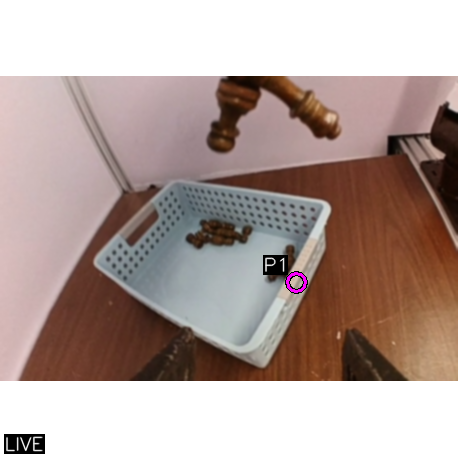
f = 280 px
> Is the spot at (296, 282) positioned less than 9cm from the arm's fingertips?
No
